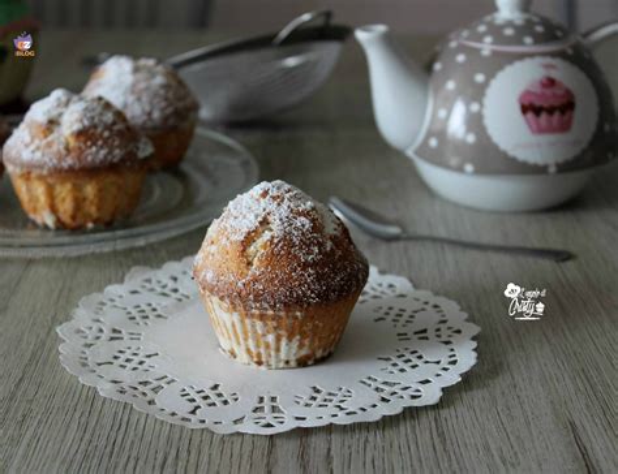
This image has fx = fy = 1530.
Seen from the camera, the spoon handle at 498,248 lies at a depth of 72.6cm.
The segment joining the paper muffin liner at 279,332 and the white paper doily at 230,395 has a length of 3.4cm.
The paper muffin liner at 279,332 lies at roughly 60.1cm from the camera.
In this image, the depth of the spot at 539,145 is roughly 74.0cm.
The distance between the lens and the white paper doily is 58.6cm.
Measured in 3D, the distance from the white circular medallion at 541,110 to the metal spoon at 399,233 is 9.1cm.
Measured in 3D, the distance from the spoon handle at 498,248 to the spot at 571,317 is 7.6cm.
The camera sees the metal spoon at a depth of 74.3cm.
